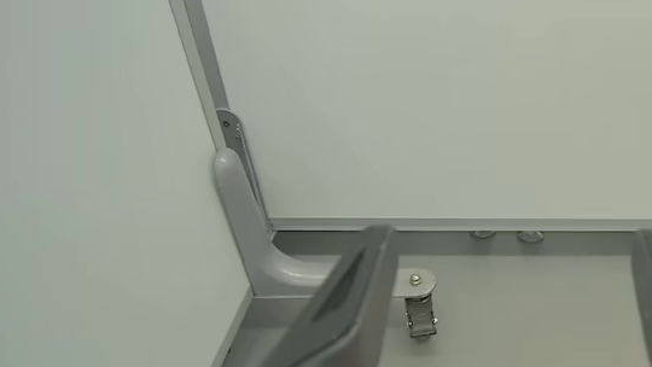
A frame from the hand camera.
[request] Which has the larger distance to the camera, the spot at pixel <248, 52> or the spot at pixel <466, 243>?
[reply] The spot at pixel <466, 243>.
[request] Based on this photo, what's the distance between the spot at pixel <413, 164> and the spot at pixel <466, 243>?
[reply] 182 mm.
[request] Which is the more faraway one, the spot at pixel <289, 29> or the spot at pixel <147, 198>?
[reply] The spot at pixel <289, 29>.
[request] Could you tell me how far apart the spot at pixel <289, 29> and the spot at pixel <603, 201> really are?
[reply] 429 mm.
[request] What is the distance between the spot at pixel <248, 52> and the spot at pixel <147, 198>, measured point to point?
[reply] 243 mm.
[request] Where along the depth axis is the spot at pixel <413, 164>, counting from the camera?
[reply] 734 mm.
